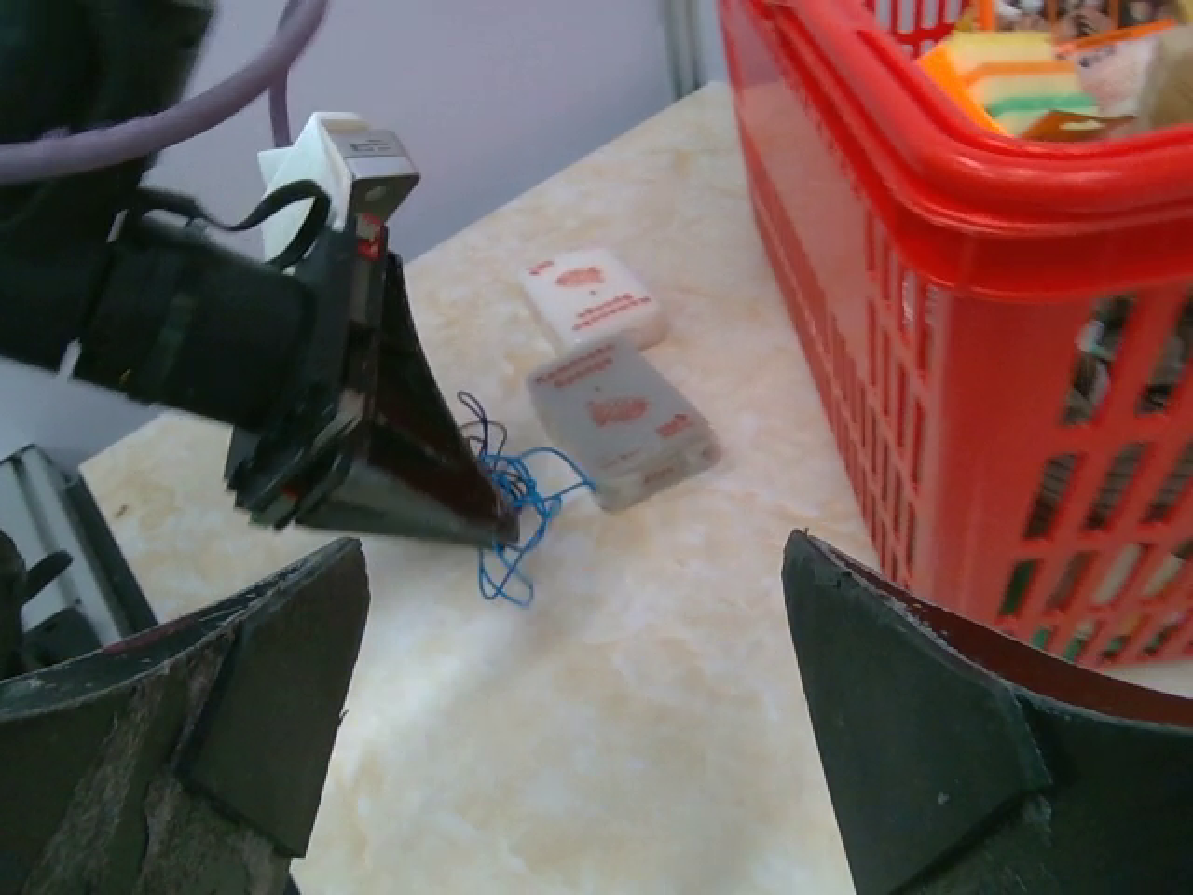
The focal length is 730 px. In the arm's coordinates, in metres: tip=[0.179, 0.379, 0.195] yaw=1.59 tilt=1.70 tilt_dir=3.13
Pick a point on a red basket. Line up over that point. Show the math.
Red basket: pixel (946, 252)
Spot straight below the gripper: (682, 863)
Offset right in the image ≈ 0.073 m
Offset up in the image ≈ 0.019 m
Image right, in the arm's axes = (cos(yaw), sin(yaw)) = (cos(1.59), sin(1.59)) = (-0.019, 1.000)
Image up, in the arm's axes = (-sin(yaw), cos(yaw)) = (-1.000, -0.019)
Move = offset right · image right + offset up · image up = 0.073 · (-0.019, 1.000) + 0.019 · (-1.000, -0.019) = (-0.020, 0.073) m
New position = tip + move = (0.179, 0.379) + (-0.020, 0.073) = (0.159, 0.452) m
Distance to move = √((-0.020)² + 0.073²) = 0.076 m
Lined up already (within 0.02 m)? 0.076 ≥ 0.02, so no
